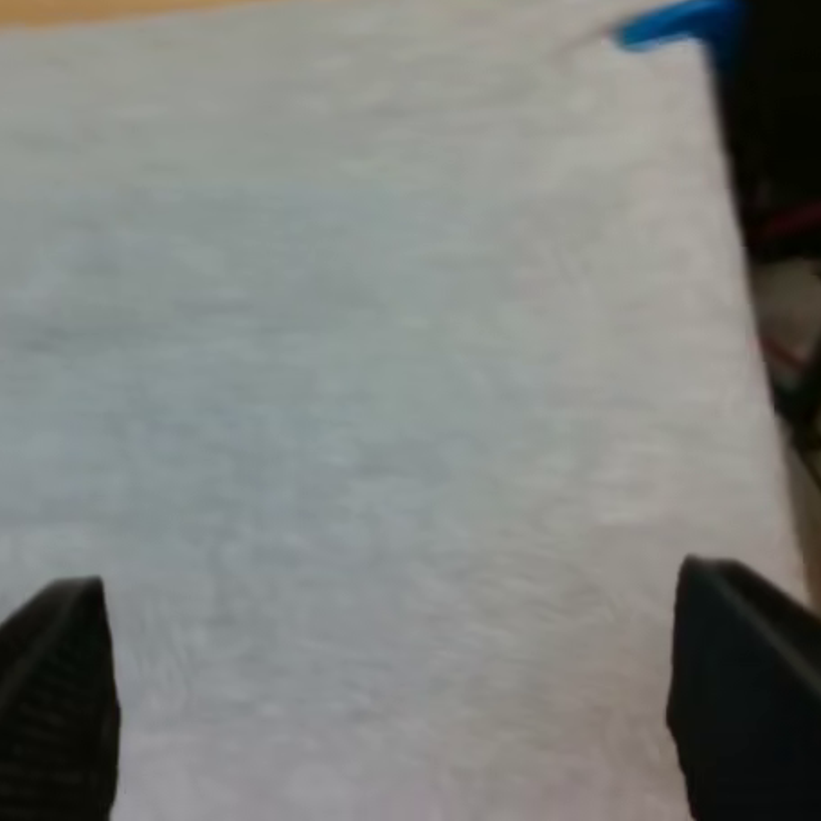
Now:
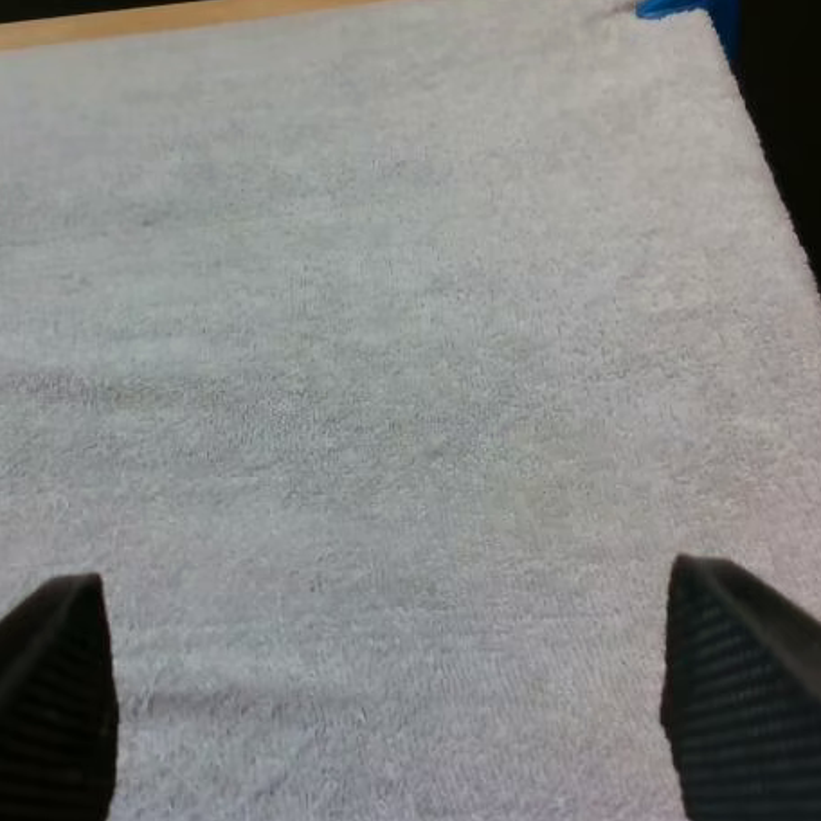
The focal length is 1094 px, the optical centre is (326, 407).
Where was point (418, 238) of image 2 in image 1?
[359, 395]
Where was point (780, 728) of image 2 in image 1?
on the gripper
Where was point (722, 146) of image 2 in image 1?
[710, 274]
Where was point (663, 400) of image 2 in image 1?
[627, 666]
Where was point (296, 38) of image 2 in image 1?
[211, 50]
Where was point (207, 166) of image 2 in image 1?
[112, 260]
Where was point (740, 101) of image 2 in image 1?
[735, 204]
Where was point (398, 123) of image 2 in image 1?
[335, 205]
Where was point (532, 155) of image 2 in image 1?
[490, 271]
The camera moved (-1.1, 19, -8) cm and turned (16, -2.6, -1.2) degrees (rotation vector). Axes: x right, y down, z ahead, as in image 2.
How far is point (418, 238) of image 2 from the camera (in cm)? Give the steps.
Match in image 1: (359, 395)
Lens distortion: small
Corrected for the turn = (359, 395) rotated by (-16, 2.6, 1.2) degrees = (408, 709)
Disparity in y = 709 - 238 = 471 px
Pixels from centre = 709 - 407 = 302 px
Depth = (focal length * move down - pixels from centre * move ahead) / disparity = (1094 * 19 - 302 * (-8)) / 471 = (20786 - (-2416)) / 471 = 23202 / 471 = 49.3 cm
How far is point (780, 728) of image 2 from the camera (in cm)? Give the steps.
Match in image 1: it moves with the camera, so can't triangulate
Depth by eye ~ 9.0 cm
